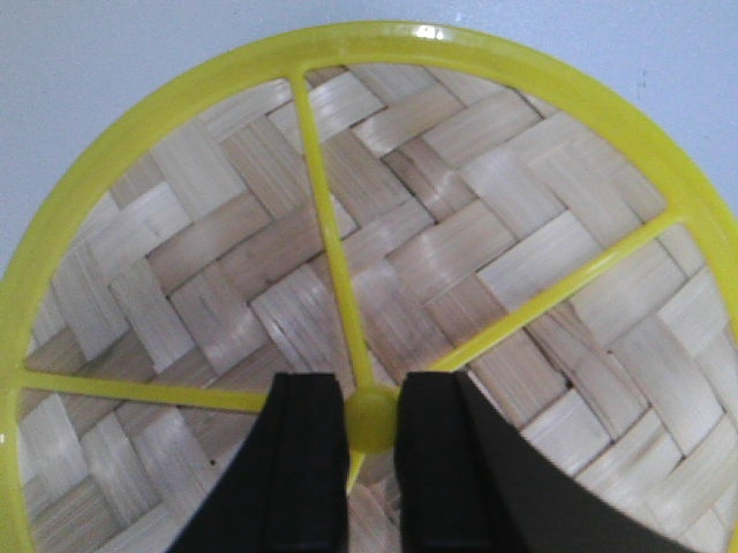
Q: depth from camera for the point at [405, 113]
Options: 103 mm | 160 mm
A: 160 mm
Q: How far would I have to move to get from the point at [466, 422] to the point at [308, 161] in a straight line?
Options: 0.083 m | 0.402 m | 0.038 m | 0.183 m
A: 0.083 m
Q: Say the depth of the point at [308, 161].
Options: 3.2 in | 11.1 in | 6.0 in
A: 6.0 in
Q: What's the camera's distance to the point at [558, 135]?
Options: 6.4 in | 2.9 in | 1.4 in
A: 6.4 in
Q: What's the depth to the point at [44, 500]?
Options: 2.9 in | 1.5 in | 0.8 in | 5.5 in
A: 5.5 in
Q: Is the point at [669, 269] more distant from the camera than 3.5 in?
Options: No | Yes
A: Yes
